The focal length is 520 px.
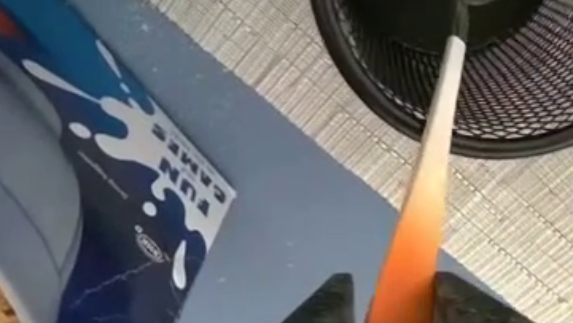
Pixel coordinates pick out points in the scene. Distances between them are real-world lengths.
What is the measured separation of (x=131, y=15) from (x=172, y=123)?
4.5 cm

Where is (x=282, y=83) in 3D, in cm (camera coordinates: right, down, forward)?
(-0.1, -3.2, 22.1)

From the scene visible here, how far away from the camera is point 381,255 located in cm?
24.6

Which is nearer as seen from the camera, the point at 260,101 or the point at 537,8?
the point at 537,8

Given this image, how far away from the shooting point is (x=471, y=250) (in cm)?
23.8

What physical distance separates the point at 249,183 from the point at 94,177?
88 millimetres

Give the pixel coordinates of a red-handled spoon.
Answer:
(409, 231)

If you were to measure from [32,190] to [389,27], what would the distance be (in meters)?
0.136

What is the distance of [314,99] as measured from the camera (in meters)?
0.222

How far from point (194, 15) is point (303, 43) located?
44mm

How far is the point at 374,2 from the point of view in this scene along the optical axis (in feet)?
0.656

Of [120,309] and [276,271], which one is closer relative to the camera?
[120,309]

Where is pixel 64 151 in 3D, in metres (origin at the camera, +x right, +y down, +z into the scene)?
(-0.063, -0.002, 0.158)

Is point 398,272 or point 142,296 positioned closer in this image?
point 398,272

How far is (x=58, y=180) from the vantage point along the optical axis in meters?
0.148

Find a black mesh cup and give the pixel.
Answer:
(526, 23)

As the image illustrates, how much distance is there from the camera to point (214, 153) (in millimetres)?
237

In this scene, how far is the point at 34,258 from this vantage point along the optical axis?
0.419 feet

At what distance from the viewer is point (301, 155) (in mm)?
232
